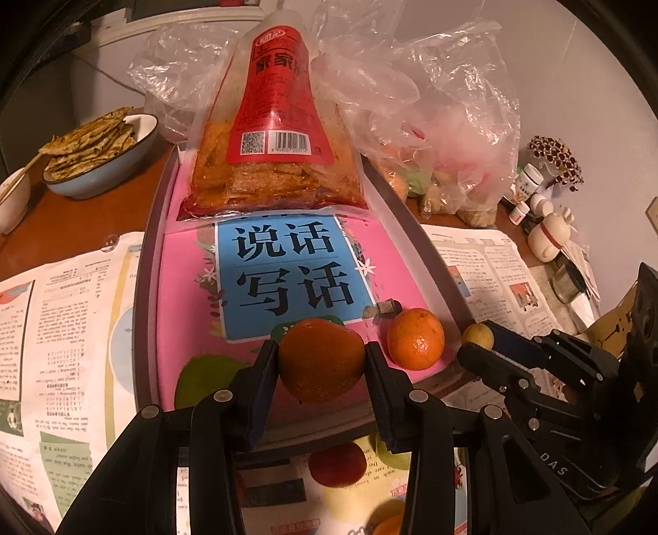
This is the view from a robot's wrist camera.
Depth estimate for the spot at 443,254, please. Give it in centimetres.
About 26.4 cm from the camera.
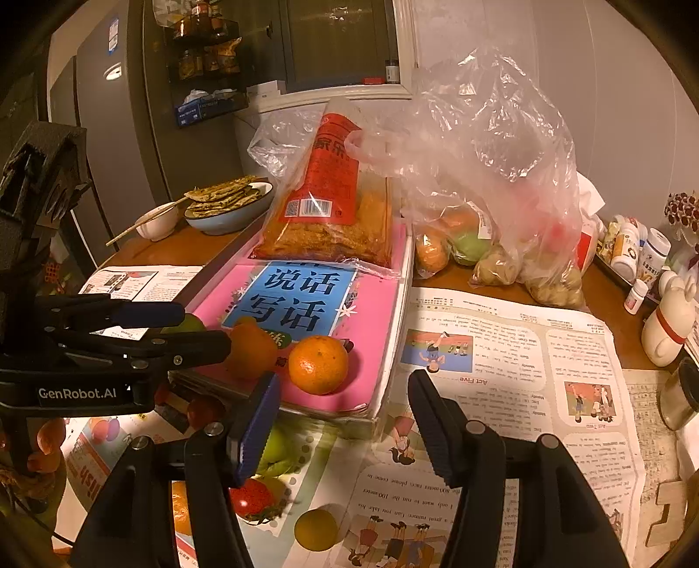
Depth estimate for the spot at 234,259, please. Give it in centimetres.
About 32.9 cm from the camera.
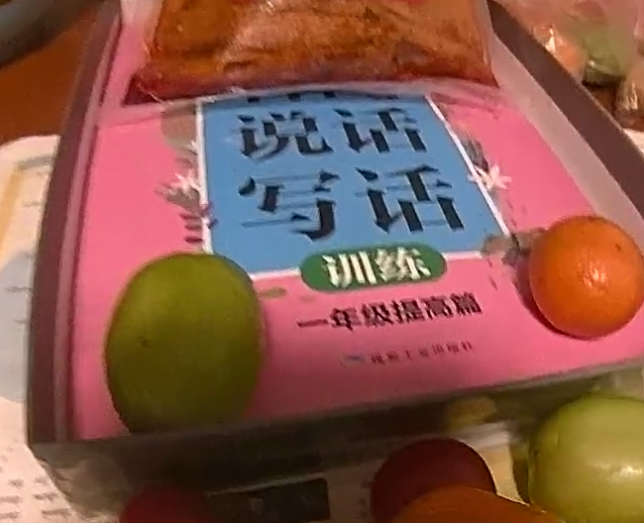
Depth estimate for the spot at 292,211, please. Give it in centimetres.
About 23.1 cm from the camera.
